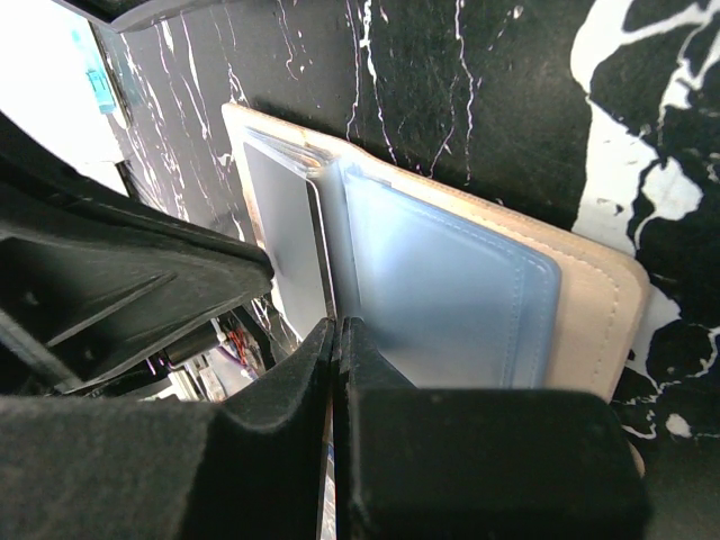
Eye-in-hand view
<question>Is it the case that pixel <423, 179> is closer to the camera than pixel <176, 178>? Reply YES or NO.</question>
<answer>YES</answer>
<question>Who's closer to the camera, pixel <203, 89> or pixel <79, 402>?</question>
<answer>Should be pixel <79, 402>.</answer>
<question>The card holder located at <592, 311> — depth, in centimetres?</question>
<answer>7.8 cm from the camera.</answer>
